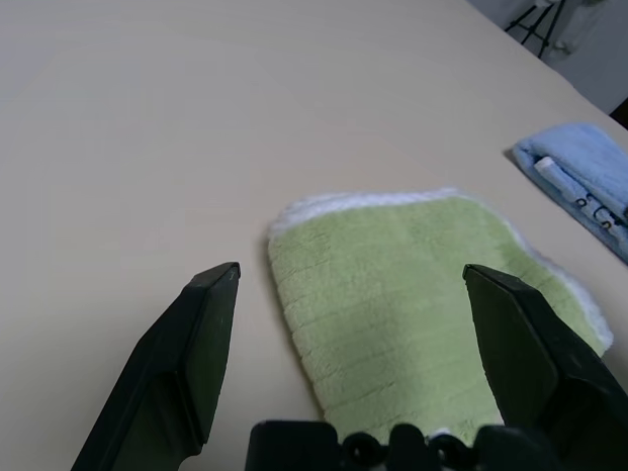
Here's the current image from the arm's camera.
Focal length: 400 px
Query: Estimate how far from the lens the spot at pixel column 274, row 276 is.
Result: 8.4 in
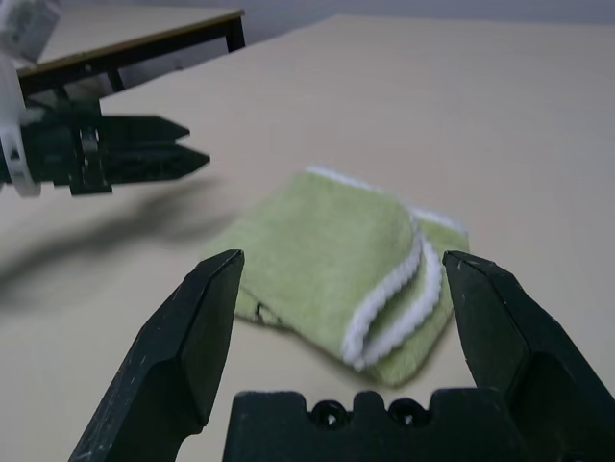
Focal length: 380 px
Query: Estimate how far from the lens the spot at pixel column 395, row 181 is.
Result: 14.4 in
